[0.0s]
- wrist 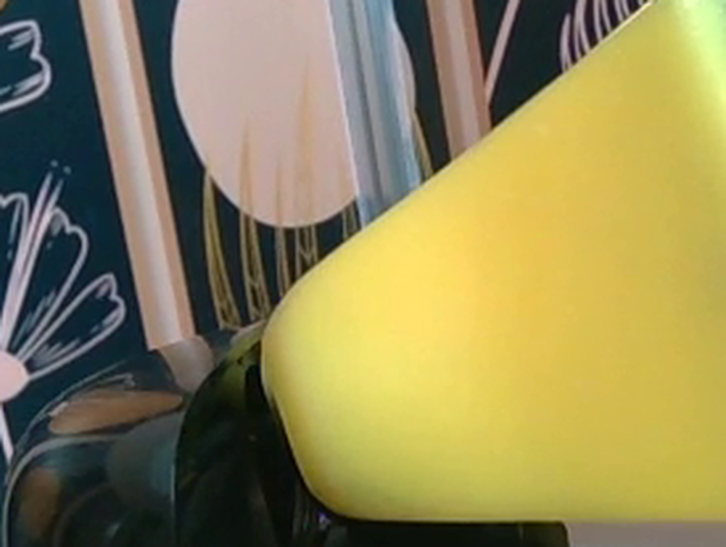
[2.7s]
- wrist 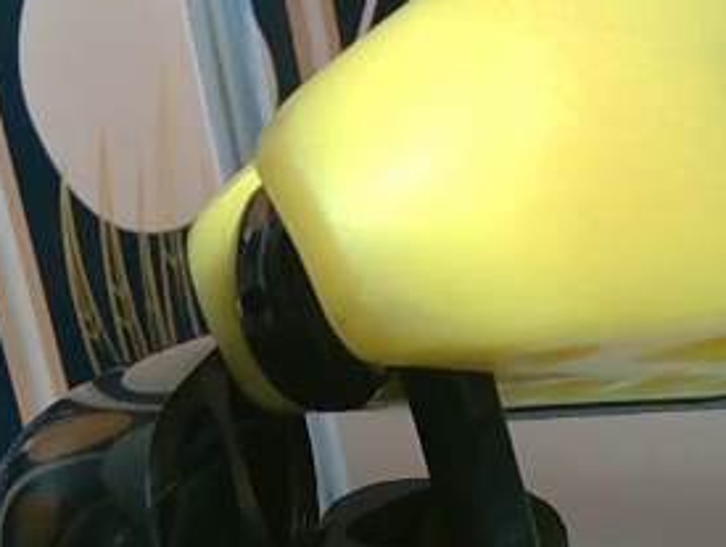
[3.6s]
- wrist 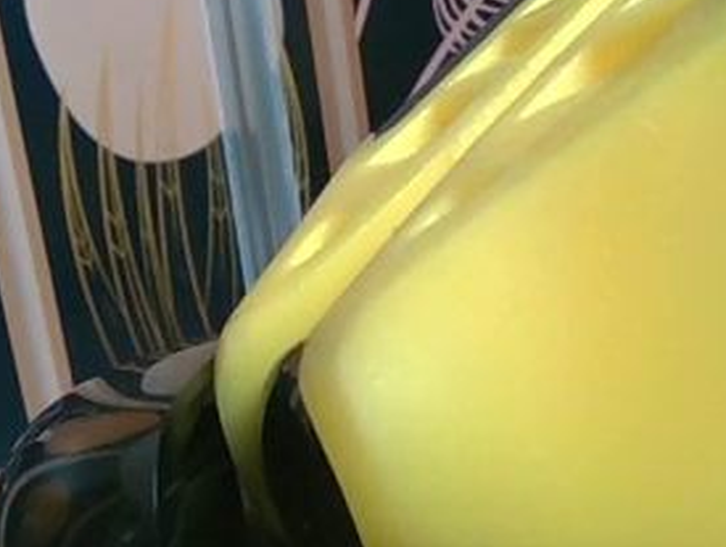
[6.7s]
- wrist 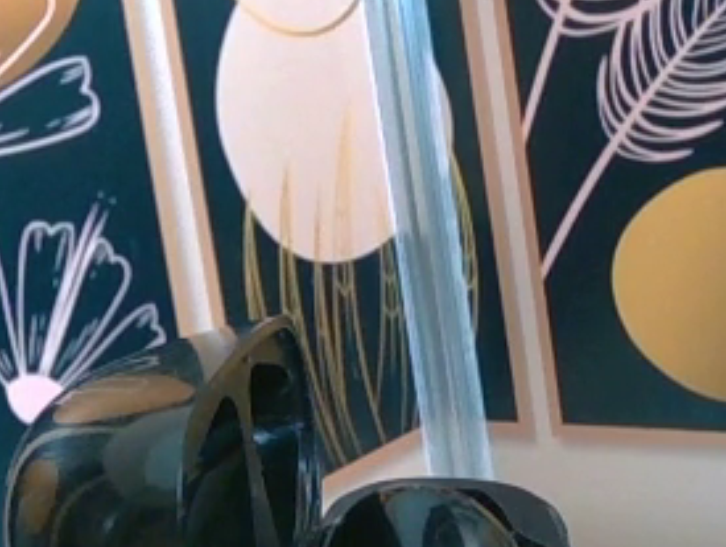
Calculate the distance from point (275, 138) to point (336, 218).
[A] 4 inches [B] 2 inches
A
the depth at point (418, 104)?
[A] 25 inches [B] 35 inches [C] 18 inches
B
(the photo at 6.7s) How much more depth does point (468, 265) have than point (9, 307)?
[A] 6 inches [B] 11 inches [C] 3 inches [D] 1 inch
B
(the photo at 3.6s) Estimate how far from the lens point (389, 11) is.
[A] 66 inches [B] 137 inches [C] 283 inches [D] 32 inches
D
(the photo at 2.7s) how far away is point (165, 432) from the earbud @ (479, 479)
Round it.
1 inch
